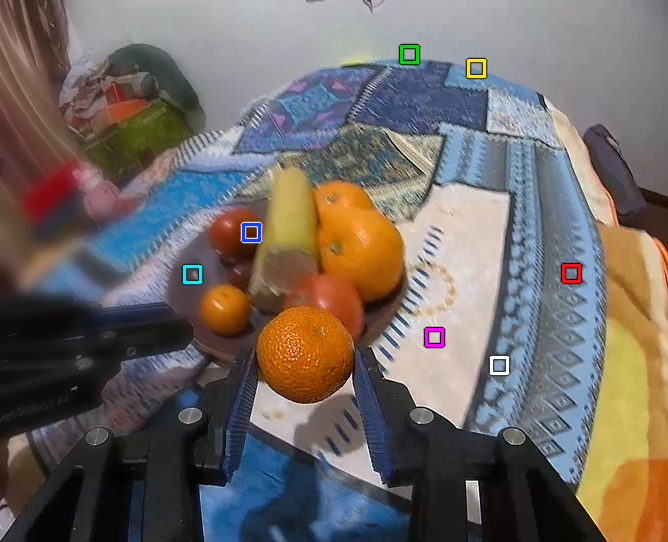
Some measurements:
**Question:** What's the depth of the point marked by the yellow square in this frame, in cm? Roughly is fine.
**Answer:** 102 centimetres.

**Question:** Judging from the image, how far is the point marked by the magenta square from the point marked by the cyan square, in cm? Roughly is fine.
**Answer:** 20 centimetres.

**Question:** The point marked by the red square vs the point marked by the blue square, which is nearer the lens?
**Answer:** The point marked by the red square.

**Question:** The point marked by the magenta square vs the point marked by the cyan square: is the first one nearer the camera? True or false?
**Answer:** True.

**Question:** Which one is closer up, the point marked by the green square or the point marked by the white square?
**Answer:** The point marked by the white square.

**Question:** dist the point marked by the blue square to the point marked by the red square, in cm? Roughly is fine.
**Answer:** 26 centimetres.

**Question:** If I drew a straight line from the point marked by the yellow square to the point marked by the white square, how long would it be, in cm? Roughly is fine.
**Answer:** 134 centimetres.

